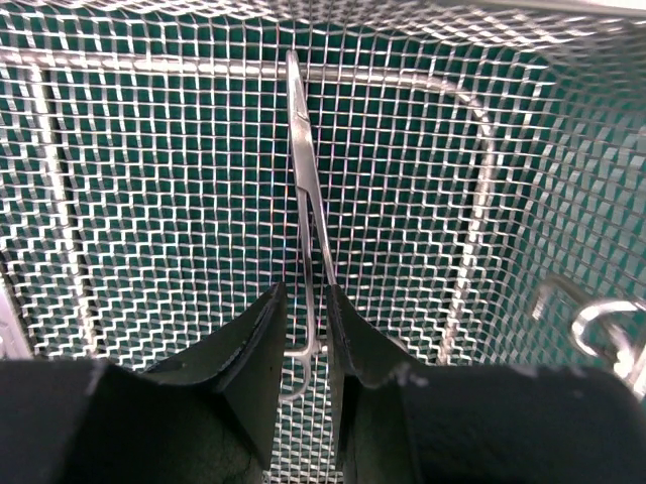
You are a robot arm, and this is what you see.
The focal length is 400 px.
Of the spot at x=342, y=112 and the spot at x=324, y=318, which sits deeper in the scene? spot at x=324, y=318
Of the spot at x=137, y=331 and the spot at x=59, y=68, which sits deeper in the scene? spot at x=137, y=331
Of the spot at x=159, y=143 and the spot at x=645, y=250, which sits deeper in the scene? spot at x=159, y=143
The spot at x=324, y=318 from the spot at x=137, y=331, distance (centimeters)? 8.0
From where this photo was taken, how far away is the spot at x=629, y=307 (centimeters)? 9.4
